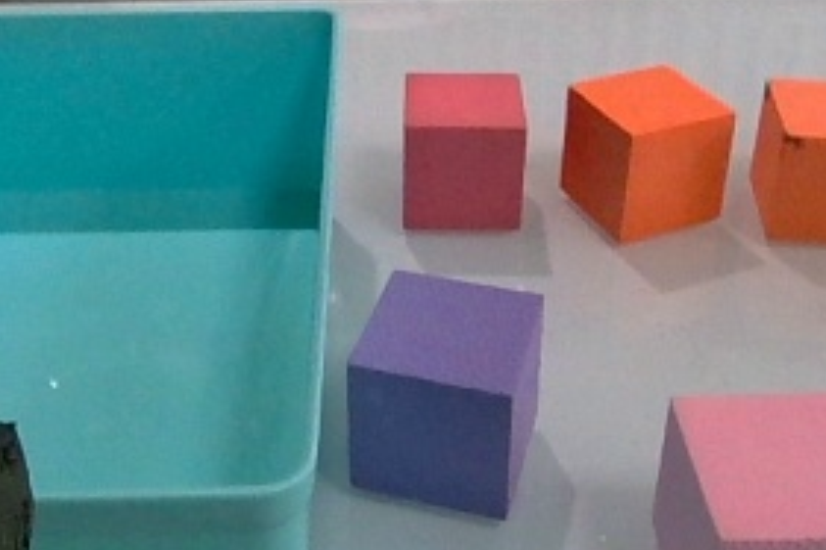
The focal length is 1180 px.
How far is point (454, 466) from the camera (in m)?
0.410
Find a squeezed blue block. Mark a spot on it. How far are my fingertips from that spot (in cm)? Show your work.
Where the fingertips would meet: pixel (472, 417), depth ≈ 10.2 cm
Squeezed blue block: pixel (445, 360), depth ≈ 39.9 cm
Ahead = object depth − fingertip depth = 39.9 − 10.2 = 29.7 cm
Right of the fingertips ≈ 1.7 cm
Down from the fingertips ≈ 4.3 cm
Straight-line distance = √(ahead² + right² + down²) = √(29.7² + 1.7² + 4.3²) = 30.1 cm
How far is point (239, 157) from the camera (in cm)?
60.2
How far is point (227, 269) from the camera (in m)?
0.556
